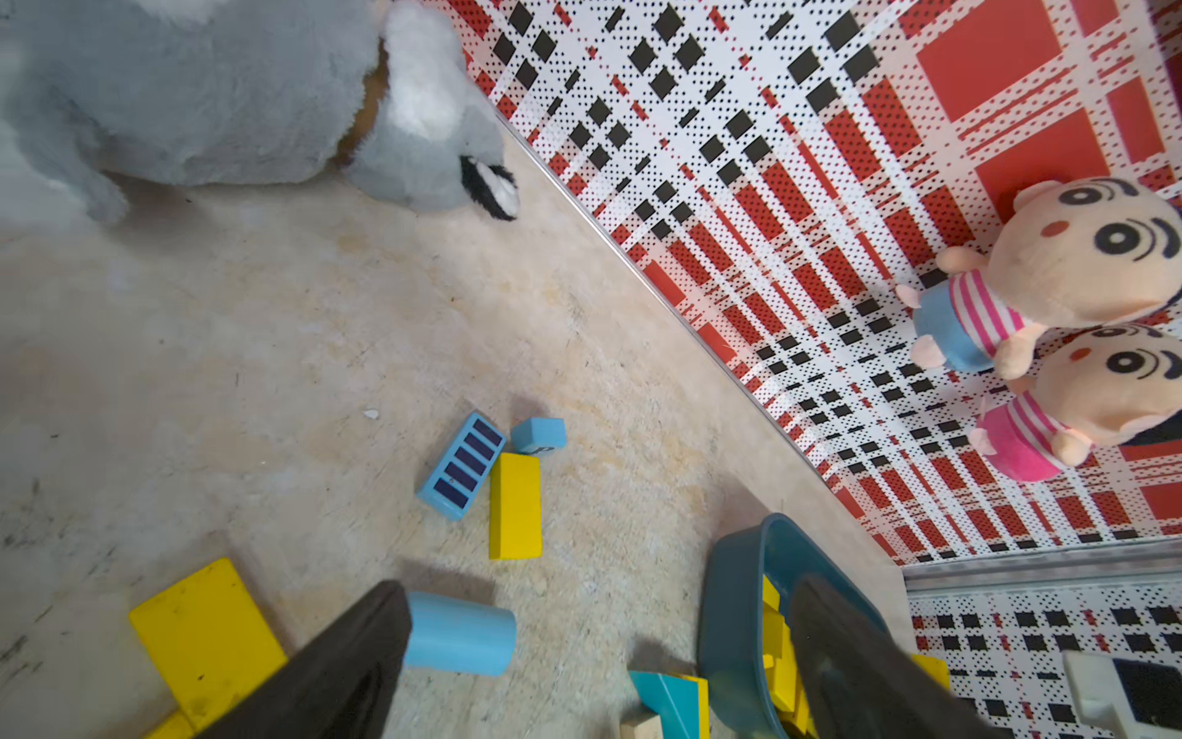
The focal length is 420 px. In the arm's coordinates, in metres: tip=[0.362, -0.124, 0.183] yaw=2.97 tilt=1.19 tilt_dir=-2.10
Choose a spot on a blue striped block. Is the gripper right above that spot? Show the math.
Blue striped block: at (461, 466)
Spot straight below the gripper: (364, 633)
Error right in the image ≈ 0.027 m
Error up in the image ≈ 0.082 m
Image right, in the arm's axes = (cos(yaw), sin(yaw)) = (cos(2.97), sin(2.97)) = (-0.985, 0.171)
Image up, in the arm's axes = (-sin(yaw), cos(yaw)) = (-0.171, -0.985)
Move = error right * image right + error up * image up = 0.027 * (-0.985, 0.171) + 0.082 * (-0.171, -0.985) = (-0.041, -0.076) m
Target = tip + move = (0.362, -0.124) + (-0.041, -0.076) = (0.321, -0.200) m
Length of the move = sqrt((-0.041)^2 + (-0.076)^2) = 0.086 m
Lined up (within 0.02 m)? 0.086 >= 0.02, so no
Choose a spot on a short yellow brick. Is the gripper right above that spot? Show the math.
Short yellow brick: at (514, 505)
Spot straight below the gripper: (364, 633)
Error right in the image ≈ 0.067 m
Error up in the image ≈ 0.066 m
Image right, in the arm's axes = (cos(yaw), sin(yaw)) = (cos(2.97), sin(2.97)) = (-0.985, 0.171)
Image up, in the arm's axes = (-sin(yaw), cos(yaw)) = (-0.171, -0.985)
Move = error right * image right + error up * image up = 0.067 * (-0.985, 0.171) + 0.066 * (-0.171, -0.985) = (-0.077, -0.054) m
Target = tip + move = (0.362, -0.124) + (-0.077, -0.054) = (0.285, -0.178) m
Length of the move = sqrt((-0.077)^2 + (-0.054)^2) = 0.094 m
Lined up (within 0.02 m)? 0.094 >= 0.02, so no
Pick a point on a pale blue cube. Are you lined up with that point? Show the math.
Pale blue cube: at (538, 435)
Spot straight below the gripper: (364, 633)
Error right in the image ≈ 0.070 m
Error up in the image ≈ 0.109 m
Image right, in the arm's axes = (cos(yaw), sin(yaw)) = (cos(2.97), sin(2.97)) = (-0.985, 0.171)
Image up, in the arm's axes = (-sin(yaw), cos(yaw)) = (-0.171, -0.985)
Move = error right * image right + error up * image up = 0.070 * (-0.985, 0.171) + 0.109 * (-0.171, -0.985) = (-0.088, -0.095) m
Target = tip + move = (0.362, -0.124) + (-0.088, -0.095) = (0.274, -0.219) m
Length of the move = sqrt((-0.088)^2 + (-0.095)^2) = 0.129 m
Lined up (within 0.02 m)? 0.129 >= 0.02, so no
